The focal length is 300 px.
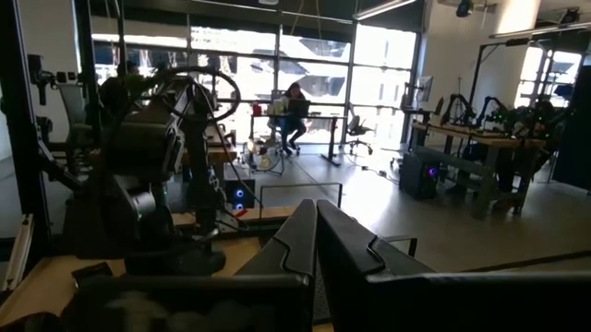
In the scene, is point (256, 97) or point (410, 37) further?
point (410, 37)

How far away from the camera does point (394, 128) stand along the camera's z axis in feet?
17.019

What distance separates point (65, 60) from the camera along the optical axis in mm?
3420

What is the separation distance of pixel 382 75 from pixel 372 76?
18.1 cm

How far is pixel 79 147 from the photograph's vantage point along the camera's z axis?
1.643 m

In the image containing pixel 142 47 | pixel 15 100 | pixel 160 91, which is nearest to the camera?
pixel 160 91

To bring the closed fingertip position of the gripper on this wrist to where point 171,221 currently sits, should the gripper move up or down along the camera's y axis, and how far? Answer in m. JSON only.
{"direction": "down", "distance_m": 0.053}

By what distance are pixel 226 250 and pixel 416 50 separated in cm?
523.1

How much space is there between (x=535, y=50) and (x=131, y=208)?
18.181 ft

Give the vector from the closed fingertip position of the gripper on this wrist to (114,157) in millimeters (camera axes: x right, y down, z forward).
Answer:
(-210, -26, 222)

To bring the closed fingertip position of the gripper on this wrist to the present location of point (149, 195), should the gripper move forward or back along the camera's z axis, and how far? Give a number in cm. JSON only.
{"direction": "forward", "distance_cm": 23.4}

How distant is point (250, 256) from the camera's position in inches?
28.62

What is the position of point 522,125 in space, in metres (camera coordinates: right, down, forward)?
(2.476, -0.412, 3.228)

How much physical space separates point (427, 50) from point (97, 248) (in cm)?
537.9

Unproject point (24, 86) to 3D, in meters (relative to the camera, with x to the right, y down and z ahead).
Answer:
(-0.525, -0.151, 0.581)

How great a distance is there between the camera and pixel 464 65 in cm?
495.1

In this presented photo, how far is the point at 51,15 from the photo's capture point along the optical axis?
130.20 inches

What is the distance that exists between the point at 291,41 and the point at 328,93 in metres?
1.002

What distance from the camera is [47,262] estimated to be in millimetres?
648

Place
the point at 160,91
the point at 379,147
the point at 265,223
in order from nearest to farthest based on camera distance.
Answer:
the point at 160,91, the point at 265,223, the point at 379,147

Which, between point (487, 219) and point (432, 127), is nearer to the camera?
point (487, 219)

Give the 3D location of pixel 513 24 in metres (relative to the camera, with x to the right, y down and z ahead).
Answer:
(3.498, -2.218, 4.729)

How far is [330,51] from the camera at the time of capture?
4.770 m

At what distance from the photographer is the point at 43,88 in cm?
158.7

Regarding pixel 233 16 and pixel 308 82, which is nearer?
pixel 233 16

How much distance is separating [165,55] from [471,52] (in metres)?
4.827

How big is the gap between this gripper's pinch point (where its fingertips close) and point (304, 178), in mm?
4008
